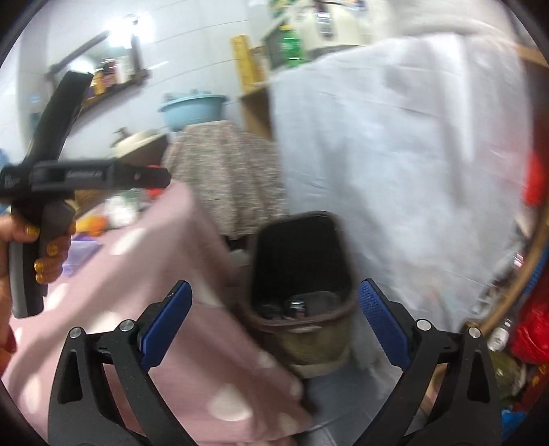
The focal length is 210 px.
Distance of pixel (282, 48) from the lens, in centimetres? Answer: Approximately 46.8 cm.
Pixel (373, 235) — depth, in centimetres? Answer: Around 32.3 cm.
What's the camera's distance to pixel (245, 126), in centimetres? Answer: Roughly 124.8 cm from the viewpoint.
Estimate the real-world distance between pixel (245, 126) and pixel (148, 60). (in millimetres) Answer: I'd say 810 mm.
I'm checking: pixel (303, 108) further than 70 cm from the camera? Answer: no
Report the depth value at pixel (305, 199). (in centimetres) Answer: Estimated at 62.7 cm.
